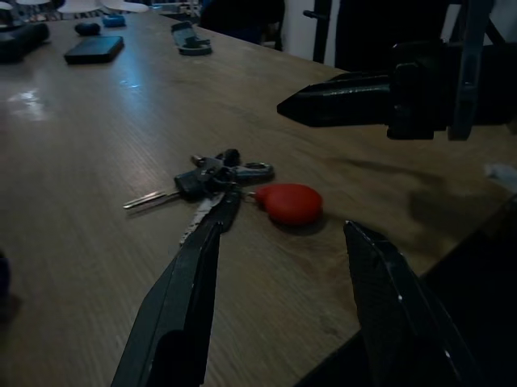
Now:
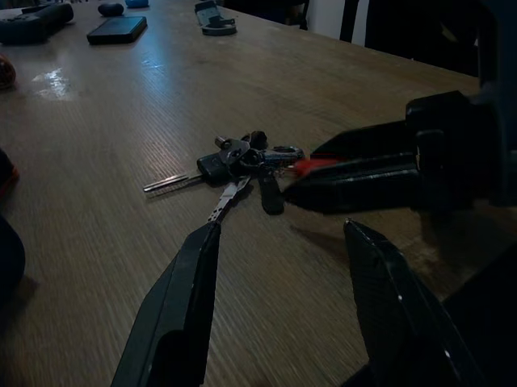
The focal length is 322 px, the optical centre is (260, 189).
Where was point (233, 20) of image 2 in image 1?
[208, 41]
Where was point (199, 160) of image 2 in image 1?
[176, 178]
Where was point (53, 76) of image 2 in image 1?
[30, 96]
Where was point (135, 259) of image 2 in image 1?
[116, 272]
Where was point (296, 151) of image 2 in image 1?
[267, 168]
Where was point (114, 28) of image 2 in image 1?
[91, 48]
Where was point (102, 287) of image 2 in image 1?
[85, 300]
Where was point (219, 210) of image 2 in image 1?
[195, 224]
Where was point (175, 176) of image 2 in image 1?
[154, 193]
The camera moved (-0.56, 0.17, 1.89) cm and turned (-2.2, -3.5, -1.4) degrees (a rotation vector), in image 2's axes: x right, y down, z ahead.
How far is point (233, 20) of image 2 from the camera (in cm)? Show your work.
Match in image 1: (208, 41)
Lens distortion: small
With the camera's turn undone = (208, 41) rotated by (2.2, 3.5, 1.4) degrees = (231, 26)
Shift in y = 26 - 20 = 6 px, too small to triangulate
Depth ≈ 61.8 cm
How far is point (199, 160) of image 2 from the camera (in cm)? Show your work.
Match in image 1: (176, 178)
Lens distortion: small
With the camera's turn undone = (176, 178) rotated by (2.2, 3.5, 1.4) degrees = (197, 164)
Shift in y = 164 - 160 = 4 px, too small to triangulate
Depth ≈ 24.9 cm
